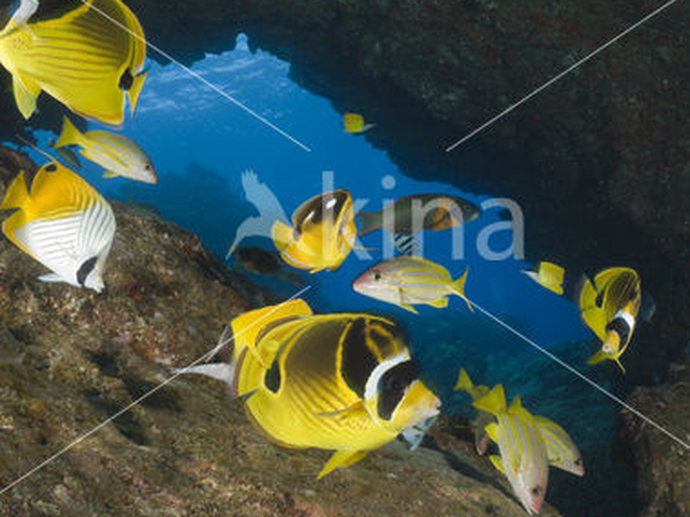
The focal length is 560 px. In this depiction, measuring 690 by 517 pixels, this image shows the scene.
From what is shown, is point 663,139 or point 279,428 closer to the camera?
point 279,428

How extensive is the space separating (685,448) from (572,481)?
2510mm

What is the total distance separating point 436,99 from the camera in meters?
9.22

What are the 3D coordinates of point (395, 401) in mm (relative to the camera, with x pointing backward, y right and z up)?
(-1271, 116, -313)

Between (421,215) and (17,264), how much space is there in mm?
2605

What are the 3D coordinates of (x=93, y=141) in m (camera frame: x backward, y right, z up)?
(-3.37, -1.46, 0.70)

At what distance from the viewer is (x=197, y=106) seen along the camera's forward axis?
50.3m

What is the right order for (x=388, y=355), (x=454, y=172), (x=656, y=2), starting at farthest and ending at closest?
1. (x=454, y=172)
2. (x=656, y=2)
3. (x=388, y=355)

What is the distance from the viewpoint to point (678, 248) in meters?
7.45

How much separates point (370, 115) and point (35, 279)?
373 inches

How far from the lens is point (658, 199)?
24.1 ft

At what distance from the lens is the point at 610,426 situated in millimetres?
8178

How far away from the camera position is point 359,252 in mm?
3272

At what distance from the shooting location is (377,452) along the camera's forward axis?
3347mm

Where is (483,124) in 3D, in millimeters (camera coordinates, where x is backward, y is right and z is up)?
(-9104, 2308, 2228)

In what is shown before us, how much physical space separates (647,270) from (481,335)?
672 inches

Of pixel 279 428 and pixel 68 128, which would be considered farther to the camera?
pixel 68 128

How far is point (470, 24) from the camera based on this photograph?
7.53m

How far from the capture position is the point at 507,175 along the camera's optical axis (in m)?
10.8

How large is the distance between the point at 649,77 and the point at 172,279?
646 centimetres

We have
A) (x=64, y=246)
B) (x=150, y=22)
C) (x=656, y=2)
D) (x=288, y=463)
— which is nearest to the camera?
(x=64, y=246)

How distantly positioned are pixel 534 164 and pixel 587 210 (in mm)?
1178

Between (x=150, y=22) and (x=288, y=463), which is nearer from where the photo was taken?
(x=288, y=463)
